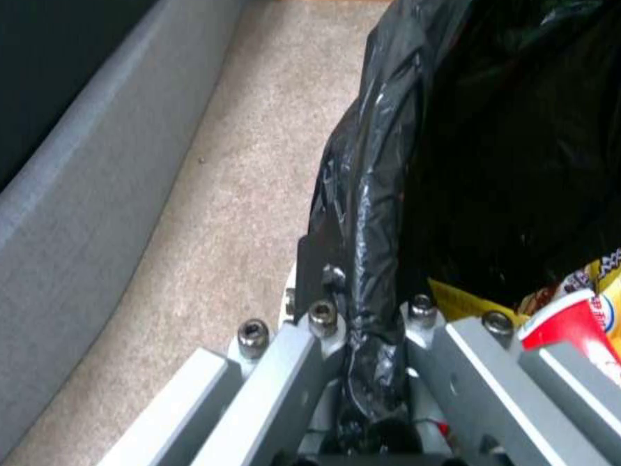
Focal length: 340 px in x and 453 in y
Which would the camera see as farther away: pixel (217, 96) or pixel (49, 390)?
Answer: Pixel (217, 96)
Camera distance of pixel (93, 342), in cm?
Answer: 47.9 centimeters
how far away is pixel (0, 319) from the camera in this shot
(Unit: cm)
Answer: 36.1 centimeters
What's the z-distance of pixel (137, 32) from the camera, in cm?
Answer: 50.0 centimeters
